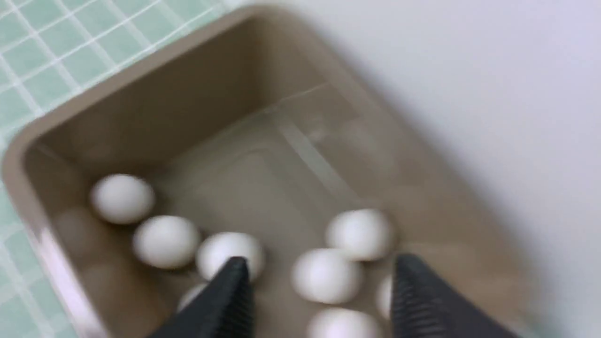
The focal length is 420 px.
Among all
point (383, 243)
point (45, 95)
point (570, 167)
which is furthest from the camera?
point (45, 95)

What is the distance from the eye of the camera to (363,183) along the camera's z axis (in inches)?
13.80

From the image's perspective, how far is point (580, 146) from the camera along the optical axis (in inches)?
8.42

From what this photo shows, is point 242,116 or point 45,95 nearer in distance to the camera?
point 242,116

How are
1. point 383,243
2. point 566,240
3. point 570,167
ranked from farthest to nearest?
point 383,243
point 566,240
point 570,167

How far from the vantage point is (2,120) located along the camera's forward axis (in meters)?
0.408

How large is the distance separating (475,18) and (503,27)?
1.5 cm

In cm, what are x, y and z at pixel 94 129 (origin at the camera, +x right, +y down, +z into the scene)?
(-14.9, -3.2, 29.6)

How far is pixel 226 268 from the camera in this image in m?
0.106

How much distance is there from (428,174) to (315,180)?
119 mm

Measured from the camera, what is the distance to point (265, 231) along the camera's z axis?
349mm

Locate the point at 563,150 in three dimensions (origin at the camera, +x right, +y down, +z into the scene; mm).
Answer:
(133, -13, 224)

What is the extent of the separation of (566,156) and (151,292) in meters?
0.282

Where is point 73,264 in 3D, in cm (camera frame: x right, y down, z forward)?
(-13.8, 5.1, 25.1)

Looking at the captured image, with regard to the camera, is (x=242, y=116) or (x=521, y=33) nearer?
(x=521, y=33)

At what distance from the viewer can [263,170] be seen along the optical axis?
373 mm

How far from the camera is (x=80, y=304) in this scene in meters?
0.238

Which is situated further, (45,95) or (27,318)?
(45,95)

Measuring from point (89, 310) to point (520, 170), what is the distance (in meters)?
0.262

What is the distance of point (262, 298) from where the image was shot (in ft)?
1.070

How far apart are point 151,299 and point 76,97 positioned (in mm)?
148

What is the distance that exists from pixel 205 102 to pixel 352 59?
0.397ft

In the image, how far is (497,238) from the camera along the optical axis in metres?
0.253
